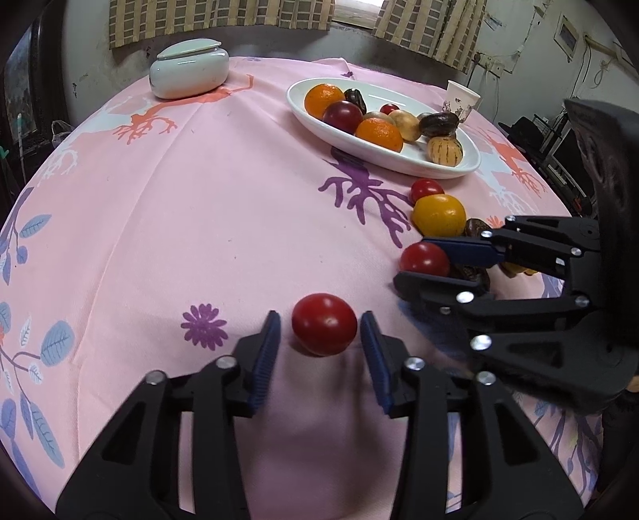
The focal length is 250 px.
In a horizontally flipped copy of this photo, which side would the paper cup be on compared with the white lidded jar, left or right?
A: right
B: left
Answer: B
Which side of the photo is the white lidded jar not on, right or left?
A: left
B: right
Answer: B
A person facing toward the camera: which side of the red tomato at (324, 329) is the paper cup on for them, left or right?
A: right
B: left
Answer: B
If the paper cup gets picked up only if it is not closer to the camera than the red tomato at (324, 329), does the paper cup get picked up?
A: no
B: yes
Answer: B
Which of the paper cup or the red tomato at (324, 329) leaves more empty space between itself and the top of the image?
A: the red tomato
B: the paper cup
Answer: A
